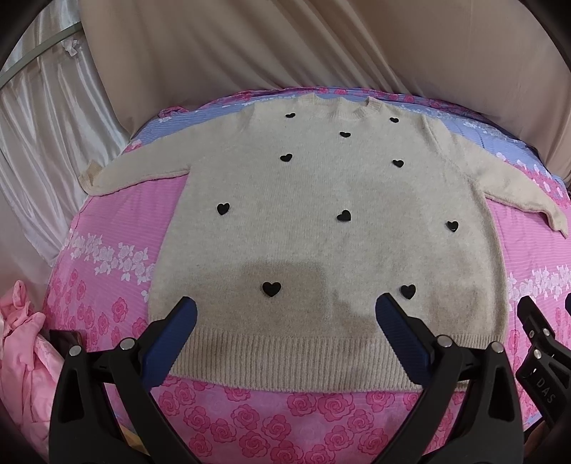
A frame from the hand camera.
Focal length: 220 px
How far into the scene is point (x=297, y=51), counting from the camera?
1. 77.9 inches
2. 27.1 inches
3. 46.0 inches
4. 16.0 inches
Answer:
4
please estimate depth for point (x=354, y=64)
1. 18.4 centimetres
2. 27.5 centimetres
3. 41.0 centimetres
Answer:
3
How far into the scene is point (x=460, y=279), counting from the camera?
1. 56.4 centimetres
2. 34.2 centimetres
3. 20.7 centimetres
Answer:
3
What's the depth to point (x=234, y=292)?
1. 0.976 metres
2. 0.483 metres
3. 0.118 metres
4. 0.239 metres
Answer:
4
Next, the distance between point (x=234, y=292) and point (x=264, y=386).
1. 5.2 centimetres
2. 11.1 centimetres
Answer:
2
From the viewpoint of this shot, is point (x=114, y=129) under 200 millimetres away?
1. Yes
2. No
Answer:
2
